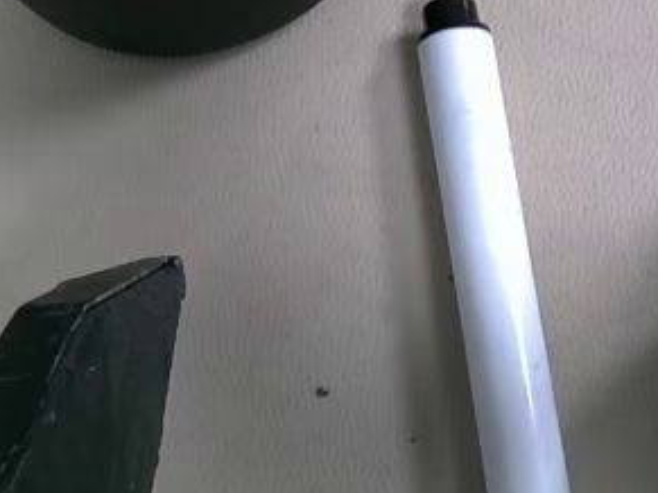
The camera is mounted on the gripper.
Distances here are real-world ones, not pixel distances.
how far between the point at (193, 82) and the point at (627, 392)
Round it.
7 cm
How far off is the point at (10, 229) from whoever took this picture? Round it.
12 cm
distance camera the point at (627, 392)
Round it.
10 cm
